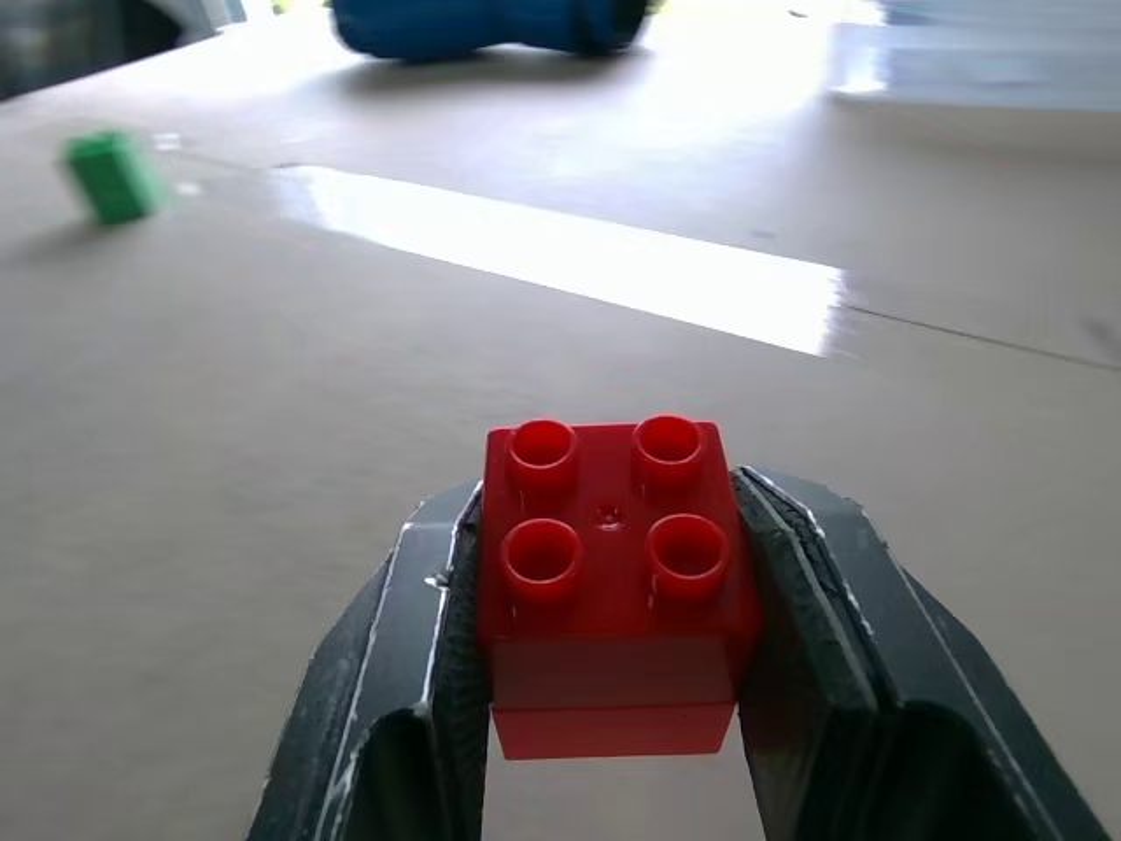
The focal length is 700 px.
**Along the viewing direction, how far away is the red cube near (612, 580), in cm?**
7.5

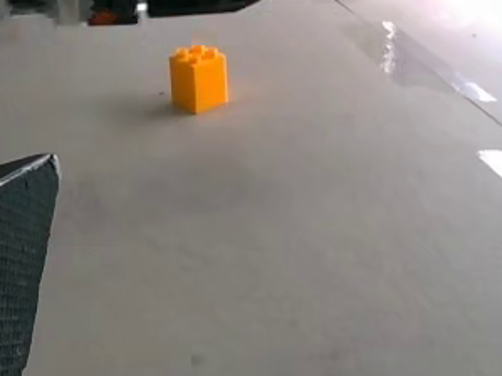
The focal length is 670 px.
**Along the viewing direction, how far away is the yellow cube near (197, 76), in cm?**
47.8

